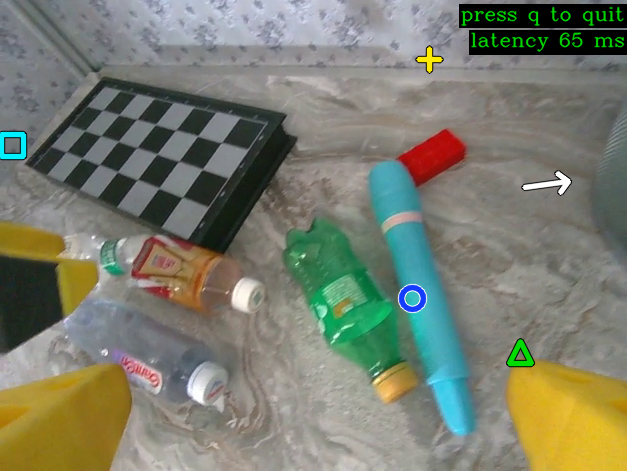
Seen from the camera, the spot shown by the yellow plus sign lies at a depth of 18.7in.
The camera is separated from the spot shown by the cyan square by 25.8in.
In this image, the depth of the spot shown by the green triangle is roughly 11.6in.
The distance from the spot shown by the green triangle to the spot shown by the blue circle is 3.6in.
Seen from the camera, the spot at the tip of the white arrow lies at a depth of 13.7in.
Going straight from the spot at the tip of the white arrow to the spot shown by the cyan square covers 32.4in.
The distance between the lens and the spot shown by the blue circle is 12.0in.
